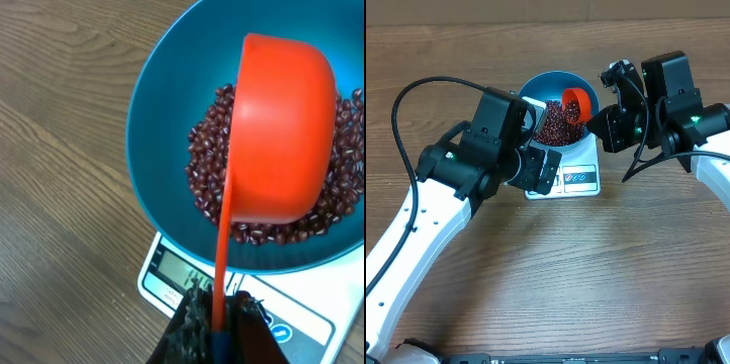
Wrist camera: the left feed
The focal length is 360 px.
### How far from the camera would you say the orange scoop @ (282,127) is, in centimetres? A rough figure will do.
11 cm

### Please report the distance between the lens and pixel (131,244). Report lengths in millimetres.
327 mm

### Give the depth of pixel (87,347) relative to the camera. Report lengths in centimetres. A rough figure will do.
33 cm

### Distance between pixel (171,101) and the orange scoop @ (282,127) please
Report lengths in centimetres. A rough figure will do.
15 cm

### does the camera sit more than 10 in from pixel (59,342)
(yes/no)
yes

